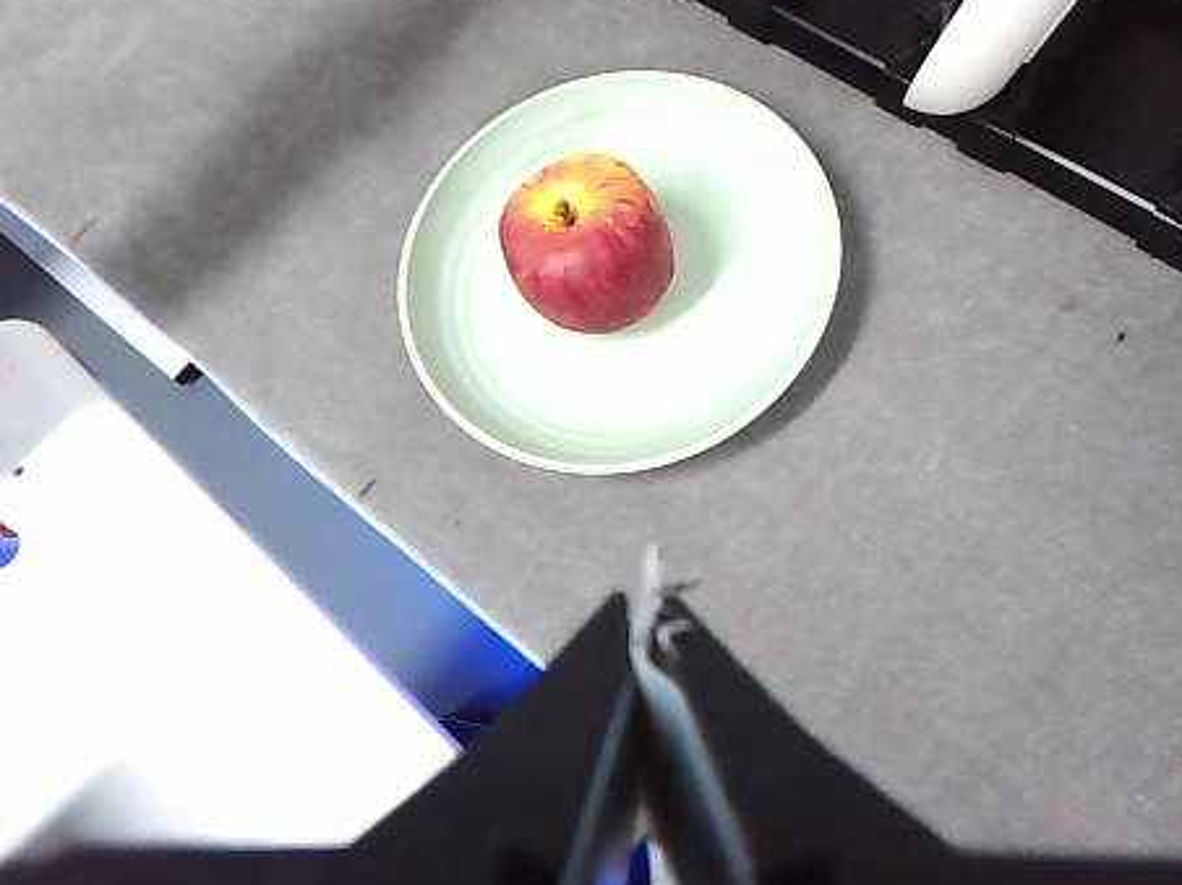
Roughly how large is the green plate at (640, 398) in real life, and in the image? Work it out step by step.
Physical span ≈ 19.9 cm
Edges: (400, 272), (838, 272)
Span in the image = 838 - 400 = 438 px
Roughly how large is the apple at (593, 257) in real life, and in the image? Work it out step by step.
Physical span ≈ 7.4 cm
Edges: (547, 165), (627, 324)
Span in the image = √((627 - 547)² + (324 - 165)²) = 178 px
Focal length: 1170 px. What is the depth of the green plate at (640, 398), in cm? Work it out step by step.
Distance = focal length × physical span / span in the image = 1170 × 19.9 / 438 = 53.2 cm
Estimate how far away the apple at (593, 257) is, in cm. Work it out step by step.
Distance = focal length × physical span / span in the image = 1170 × 7.4 / 178 = 48.6 cm
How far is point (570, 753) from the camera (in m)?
0.093
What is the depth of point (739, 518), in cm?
49.4
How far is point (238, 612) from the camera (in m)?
0.513
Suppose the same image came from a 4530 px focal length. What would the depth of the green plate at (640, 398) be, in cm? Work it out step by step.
Distance = focal length × physical span / span in the image = 4530 × 19.9 / 438 = 205.8 cm
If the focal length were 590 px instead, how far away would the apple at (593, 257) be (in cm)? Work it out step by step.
Distance = focal length × physical span / span in the image = 590 × 7.4 / 178 = 24.5 cm
